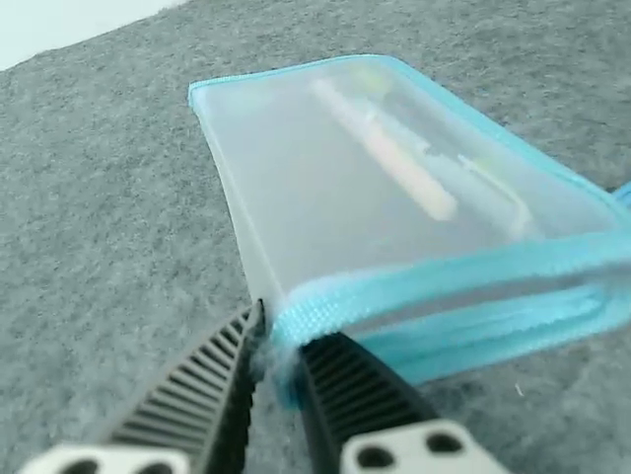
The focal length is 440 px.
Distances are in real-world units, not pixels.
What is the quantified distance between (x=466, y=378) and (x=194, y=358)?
11.5 cm

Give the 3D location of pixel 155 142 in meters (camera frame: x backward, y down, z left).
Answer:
(-0.291, -0.062, 0.104)

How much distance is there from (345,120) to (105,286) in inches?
6.08

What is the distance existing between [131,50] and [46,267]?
0.204 meters

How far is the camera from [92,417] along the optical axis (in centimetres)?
19.5

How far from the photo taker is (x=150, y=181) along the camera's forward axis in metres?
0.271

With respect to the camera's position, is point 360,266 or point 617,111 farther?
point 617,111

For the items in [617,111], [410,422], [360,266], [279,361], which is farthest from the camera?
[617,111]

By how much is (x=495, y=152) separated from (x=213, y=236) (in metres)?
0.148

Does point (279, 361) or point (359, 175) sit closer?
point (279, 361)

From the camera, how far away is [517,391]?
0.550 ft

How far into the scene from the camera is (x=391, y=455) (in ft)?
0.238

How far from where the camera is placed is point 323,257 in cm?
18.4

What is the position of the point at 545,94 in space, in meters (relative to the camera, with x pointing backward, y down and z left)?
(-0.250, -0.080, -0.130)

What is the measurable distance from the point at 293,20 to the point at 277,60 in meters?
0.050

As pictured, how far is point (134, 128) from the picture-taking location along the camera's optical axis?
0.997 ft

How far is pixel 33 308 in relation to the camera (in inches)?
9.21

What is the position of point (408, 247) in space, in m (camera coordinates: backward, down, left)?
(-0.184, 0.004, -0.039)

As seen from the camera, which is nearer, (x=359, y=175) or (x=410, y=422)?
(x=410, y=422)

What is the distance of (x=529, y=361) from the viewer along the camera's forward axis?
0.563 ft

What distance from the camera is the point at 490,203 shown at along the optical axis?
19.3 centimetres

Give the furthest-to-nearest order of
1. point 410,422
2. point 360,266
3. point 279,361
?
point 360,266 → point 279,361 → point 410,422

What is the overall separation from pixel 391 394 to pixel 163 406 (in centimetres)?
4.6
